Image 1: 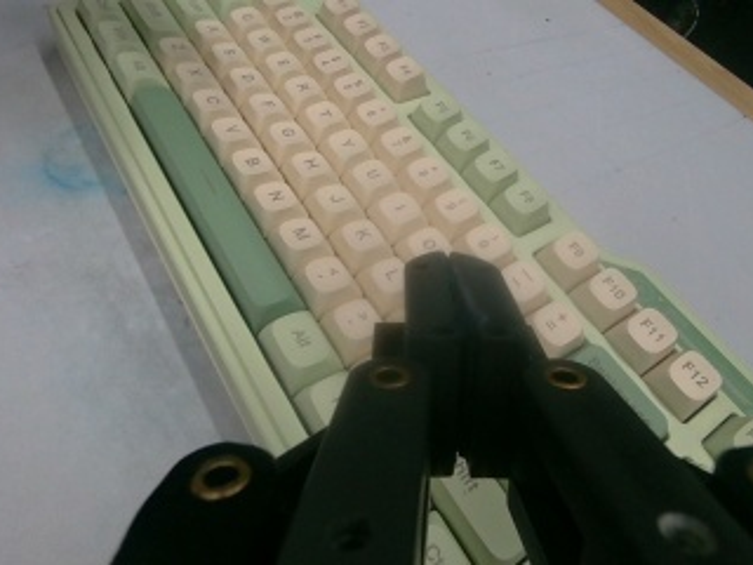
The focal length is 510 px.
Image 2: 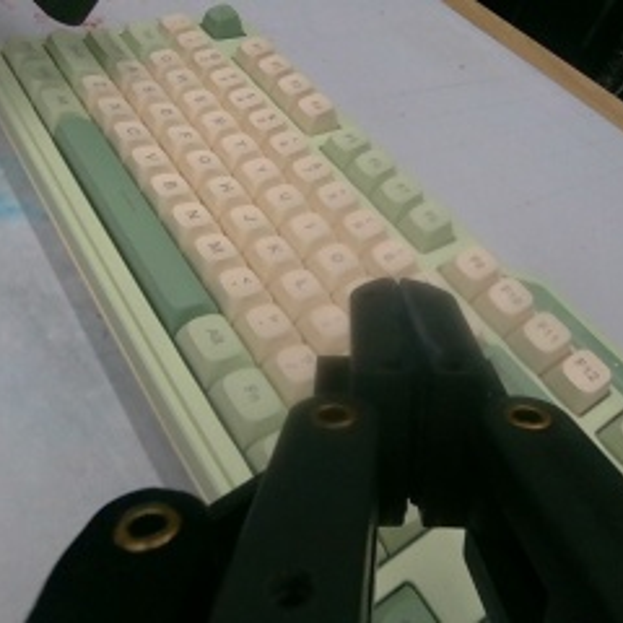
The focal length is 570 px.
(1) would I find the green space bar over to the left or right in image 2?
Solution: left
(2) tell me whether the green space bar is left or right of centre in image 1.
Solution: left
